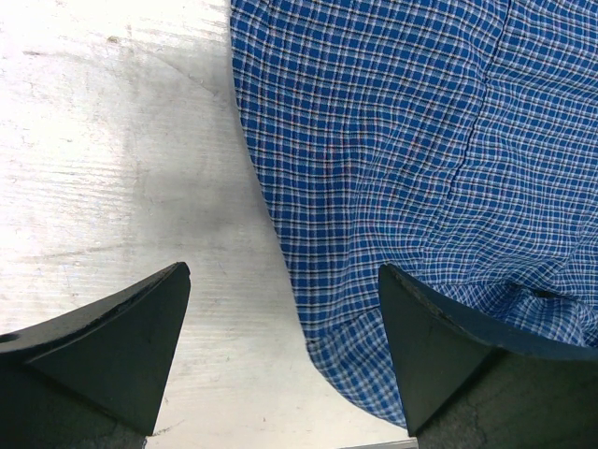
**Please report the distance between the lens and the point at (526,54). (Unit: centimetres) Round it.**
19 centimetres.

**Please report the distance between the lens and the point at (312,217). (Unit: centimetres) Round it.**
19 centimetres.

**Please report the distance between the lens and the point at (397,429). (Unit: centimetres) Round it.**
30 centimetres.

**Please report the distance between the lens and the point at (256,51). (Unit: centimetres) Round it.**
16 centimetres.

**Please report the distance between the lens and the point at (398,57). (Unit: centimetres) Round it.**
17 centimetres.

